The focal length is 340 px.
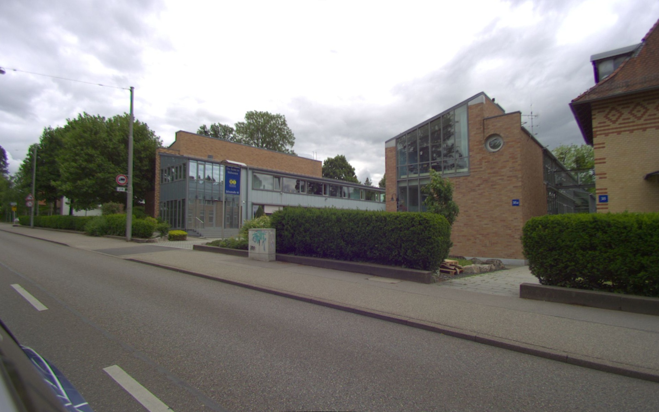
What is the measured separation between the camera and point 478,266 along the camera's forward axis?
11.6 metres

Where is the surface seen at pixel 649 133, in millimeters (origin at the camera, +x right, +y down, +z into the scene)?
(12713, -2709, 13373)

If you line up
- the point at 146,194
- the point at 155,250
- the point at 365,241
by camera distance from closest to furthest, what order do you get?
the point at 365,241
the point at 155,250
the point at 146,194

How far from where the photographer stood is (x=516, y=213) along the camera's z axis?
53.5 ft

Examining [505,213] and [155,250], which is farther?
[505,213]

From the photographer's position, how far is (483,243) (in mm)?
17271

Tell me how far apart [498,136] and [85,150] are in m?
32.2

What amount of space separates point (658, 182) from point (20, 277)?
67.5ft

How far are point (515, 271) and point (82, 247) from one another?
18.8m

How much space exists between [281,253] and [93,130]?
28453mm

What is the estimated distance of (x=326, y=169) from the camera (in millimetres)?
62889

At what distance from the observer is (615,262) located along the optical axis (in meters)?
6.13

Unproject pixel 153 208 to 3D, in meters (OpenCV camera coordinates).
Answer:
(-17.82, 0.34, 35.81)

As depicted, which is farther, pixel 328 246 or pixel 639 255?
pixel 328 246

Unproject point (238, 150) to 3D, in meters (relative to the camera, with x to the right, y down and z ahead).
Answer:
(-9.47, -5.79, 37.56)

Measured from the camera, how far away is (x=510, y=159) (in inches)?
653

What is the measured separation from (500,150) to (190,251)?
1520 centimetres

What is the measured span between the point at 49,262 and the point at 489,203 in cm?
1804

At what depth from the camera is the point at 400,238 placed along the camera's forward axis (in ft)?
29.3

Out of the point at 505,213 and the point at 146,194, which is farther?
the point at 146,194

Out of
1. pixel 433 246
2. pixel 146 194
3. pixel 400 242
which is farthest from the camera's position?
pixel 146 194

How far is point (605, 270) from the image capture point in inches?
248

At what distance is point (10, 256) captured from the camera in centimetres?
1174
